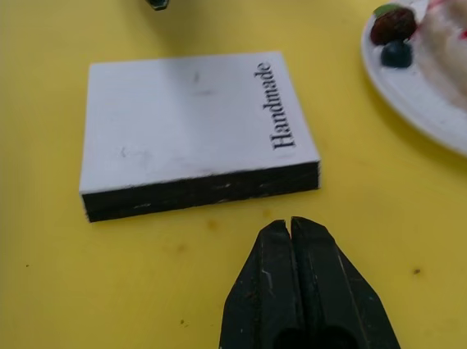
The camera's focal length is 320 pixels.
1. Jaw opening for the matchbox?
8.4 cm
